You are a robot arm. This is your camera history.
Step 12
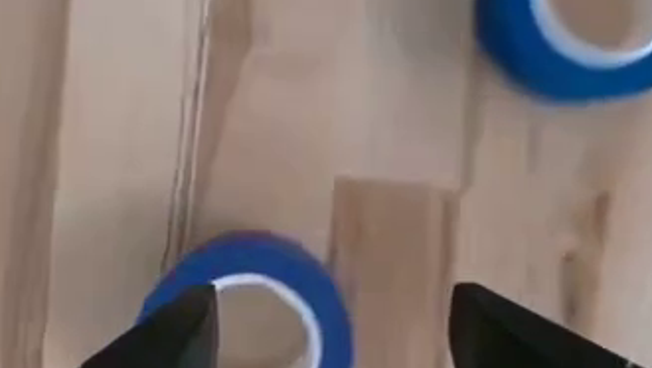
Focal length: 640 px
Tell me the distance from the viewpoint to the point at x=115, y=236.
about 21 cm
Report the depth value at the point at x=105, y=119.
about 21 cm
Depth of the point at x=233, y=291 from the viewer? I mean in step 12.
about 21 cm
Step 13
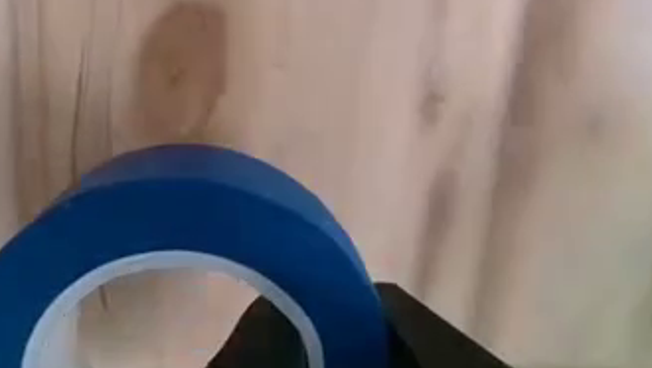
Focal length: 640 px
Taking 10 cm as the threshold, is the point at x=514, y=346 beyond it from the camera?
yes
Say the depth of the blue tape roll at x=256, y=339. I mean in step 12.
about 21 cm
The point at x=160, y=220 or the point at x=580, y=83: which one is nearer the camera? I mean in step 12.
the point at x=580, y=83
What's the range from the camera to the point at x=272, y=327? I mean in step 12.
about 21 cm
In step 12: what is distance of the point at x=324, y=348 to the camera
about 19 cm
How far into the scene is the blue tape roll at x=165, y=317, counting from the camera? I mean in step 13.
about 13 cm
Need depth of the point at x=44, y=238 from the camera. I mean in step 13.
about 7 cm
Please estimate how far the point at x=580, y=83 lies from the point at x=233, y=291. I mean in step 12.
about 12 cm
